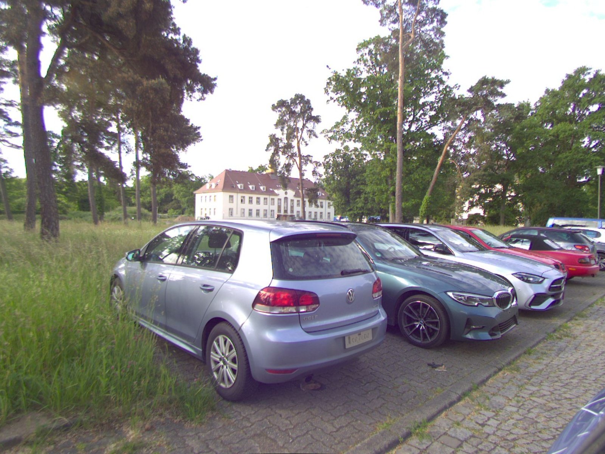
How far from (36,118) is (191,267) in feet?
31.4

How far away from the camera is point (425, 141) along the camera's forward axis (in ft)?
170

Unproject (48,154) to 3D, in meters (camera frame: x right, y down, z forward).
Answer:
(-7.30, -1.99, 10.55)

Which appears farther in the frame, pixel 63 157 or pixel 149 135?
pixel 63 157

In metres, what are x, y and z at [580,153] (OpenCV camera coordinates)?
(42.57, -10.92, 58.76)

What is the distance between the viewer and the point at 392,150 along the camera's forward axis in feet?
159

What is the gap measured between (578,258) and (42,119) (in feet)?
48.5

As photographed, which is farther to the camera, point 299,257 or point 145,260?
point 145,260

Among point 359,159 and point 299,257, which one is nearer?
point 299,257

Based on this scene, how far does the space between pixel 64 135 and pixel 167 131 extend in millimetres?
3135

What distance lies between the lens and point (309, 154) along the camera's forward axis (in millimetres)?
62169

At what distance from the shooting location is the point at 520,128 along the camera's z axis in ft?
179

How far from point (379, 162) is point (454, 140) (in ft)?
33.0

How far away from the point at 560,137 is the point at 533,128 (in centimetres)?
2513

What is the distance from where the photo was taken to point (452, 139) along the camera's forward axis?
4883 cm

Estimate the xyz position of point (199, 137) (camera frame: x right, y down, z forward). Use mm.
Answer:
(-2469, -2068, 8904)

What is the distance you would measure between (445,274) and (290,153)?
59.7 meters

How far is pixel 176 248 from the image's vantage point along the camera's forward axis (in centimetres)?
408

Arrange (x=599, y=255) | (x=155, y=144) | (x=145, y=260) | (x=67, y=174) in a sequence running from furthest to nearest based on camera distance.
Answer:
(x=67, y=174) → (x=599, y=255) → (x=155, y=144) → (x=145, y=260)

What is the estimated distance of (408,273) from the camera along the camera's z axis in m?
4.92

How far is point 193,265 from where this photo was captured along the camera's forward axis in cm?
371

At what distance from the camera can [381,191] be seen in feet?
180

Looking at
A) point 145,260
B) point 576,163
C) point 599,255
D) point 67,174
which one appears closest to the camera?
point 145,260
